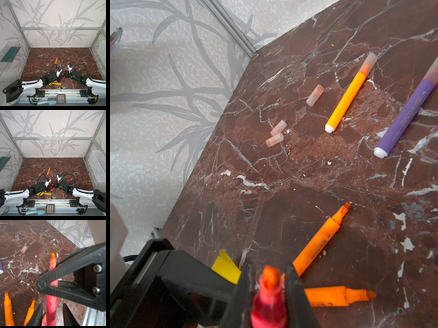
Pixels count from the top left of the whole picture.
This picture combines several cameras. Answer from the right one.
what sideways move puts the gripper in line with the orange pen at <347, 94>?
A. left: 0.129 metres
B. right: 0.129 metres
B
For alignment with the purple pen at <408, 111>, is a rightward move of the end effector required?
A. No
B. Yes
B
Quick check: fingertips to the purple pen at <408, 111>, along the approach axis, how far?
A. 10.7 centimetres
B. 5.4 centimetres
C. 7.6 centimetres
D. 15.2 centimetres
D
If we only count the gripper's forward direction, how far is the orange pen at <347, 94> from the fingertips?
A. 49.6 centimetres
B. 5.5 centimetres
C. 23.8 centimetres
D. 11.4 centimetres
C
